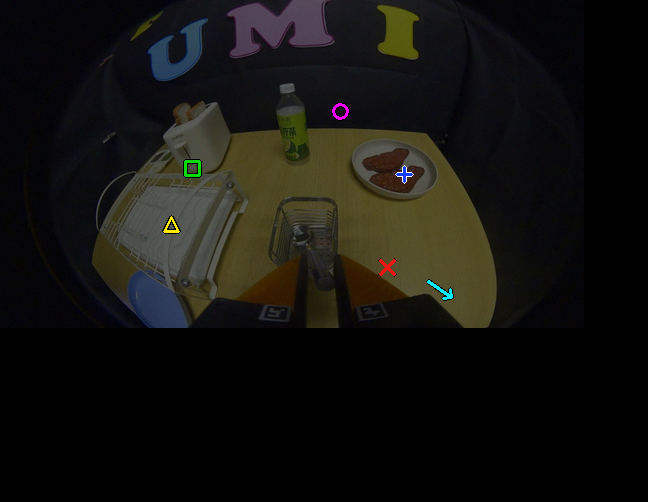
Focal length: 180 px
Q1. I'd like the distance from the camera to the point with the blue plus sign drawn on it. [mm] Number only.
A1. 328

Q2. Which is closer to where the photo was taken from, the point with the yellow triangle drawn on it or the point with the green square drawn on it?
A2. point with the yellow triangle drawn on it

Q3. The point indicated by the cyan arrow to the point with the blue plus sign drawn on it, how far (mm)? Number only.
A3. 293

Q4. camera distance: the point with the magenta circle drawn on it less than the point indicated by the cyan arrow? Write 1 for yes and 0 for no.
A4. 0

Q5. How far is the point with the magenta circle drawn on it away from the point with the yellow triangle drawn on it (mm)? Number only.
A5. 646

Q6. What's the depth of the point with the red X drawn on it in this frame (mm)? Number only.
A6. 198

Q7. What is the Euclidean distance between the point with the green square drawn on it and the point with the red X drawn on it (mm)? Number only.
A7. 487

